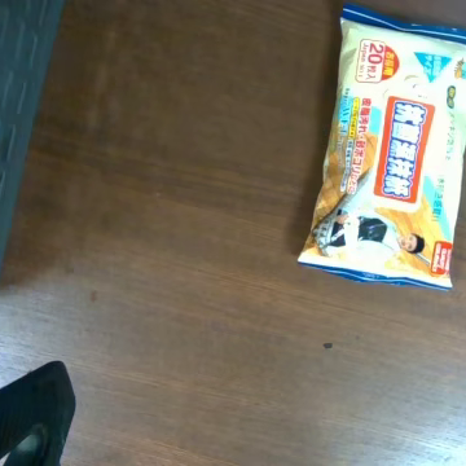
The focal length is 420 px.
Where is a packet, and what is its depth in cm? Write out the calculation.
Location: (412, 66)
Edges: (372, 281), (420, 24)
Apparent size = √((420 − 372)² + (281 − 24)²) = 261 px
Actual size ≈ 22.6 cm
Distance from the camera = focal length × actual size / apparent size = 420 × 22.6 / 261 = 36.4 cm
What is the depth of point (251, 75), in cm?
37.9
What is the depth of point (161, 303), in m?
0.378
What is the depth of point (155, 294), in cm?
37.8
